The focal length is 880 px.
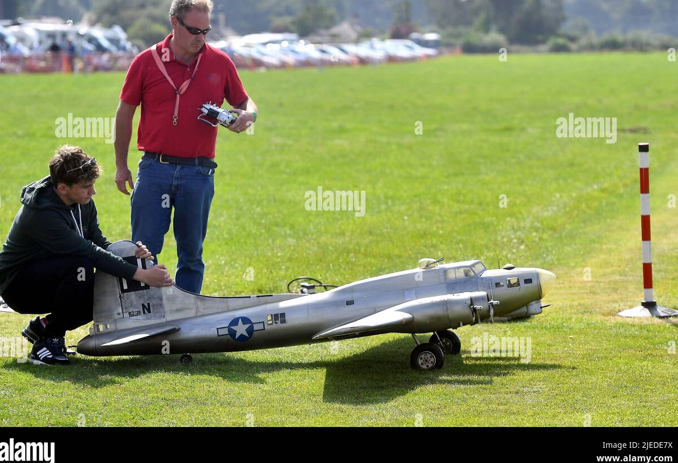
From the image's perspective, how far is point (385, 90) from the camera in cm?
5367

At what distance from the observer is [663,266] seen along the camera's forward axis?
1319cm

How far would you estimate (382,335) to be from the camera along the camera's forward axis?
943cm

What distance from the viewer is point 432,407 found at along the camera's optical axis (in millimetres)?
6861

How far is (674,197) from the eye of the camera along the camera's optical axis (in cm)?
1987

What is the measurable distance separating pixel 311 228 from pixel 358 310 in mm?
8374

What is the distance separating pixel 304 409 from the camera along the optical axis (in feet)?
22.4

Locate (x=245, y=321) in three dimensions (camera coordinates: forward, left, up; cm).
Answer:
(818, 86, -83)

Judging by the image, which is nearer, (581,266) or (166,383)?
(166,383)

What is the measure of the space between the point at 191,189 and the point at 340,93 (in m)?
43.3

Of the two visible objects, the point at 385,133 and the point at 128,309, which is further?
the point at 385,133

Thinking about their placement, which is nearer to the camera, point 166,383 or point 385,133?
point 166,383

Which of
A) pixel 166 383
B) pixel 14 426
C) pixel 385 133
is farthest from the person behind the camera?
pixel 385 133

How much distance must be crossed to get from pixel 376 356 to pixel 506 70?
234ft

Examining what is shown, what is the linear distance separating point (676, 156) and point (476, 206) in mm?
11299

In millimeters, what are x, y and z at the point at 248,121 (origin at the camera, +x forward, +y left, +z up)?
(8297, 854, 1031)

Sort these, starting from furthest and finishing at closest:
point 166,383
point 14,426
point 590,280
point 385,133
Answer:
point 385,133 > point 590,280 > point 166,383 > point 14,426

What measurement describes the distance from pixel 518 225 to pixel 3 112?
24250 millimetres

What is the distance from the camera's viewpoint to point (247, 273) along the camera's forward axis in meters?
12.8

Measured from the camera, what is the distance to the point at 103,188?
20862 mm

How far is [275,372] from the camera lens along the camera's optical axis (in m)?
7.94

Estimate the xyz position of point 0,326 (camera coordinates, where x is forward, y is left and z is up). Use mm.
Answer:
(9668, 3714, -1042)

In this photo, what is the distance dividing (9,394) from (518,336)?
5130 millimetres
